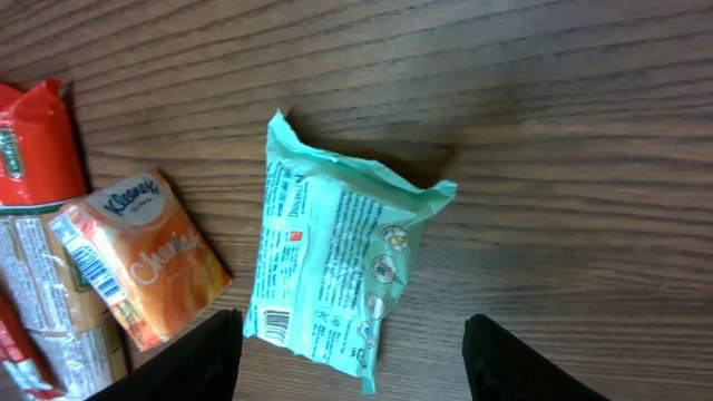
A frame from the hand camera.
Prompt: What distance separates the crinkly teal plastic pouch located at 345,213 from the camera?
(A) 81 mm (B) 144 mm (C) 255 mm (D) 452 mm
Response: (B)

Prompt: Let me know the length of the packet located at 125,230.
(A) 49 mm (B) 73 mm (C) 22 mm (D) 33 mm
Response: (B)

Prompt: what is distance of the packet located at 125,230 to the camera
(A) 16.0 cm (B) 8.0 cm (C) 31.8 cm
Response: (A)

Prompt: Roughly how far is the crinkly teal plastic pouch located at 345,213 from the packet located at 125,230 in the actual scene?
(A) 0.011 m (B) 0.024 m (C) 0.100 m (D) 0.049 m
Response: (C)

